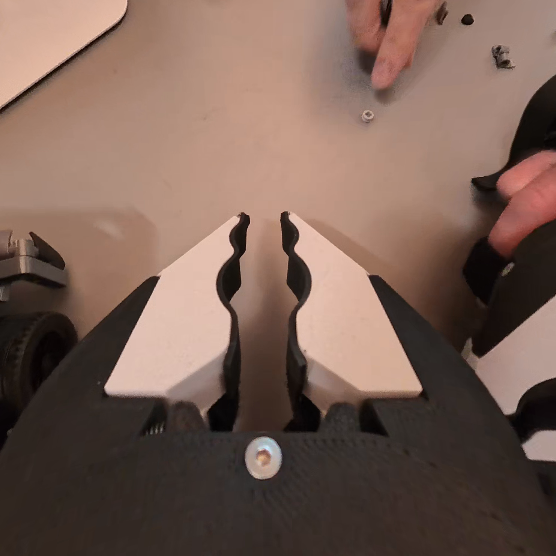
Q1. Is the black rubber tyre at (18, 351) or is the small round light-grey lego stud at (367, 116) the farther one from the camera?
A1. the small round light-grey lego stud

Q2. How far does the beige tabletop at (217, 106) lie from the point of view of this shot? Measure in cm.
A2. 18.9 centimeters

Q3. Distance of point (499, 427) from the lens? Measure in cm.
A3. 6.2 centimeters

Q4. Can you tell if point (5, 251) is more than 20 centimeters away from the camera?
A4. no

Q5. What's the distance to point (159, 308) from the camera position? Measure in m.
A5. 0.083 meters

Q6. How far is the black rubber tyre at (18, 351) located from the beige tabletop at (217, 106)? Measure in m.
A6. 0.172 meters

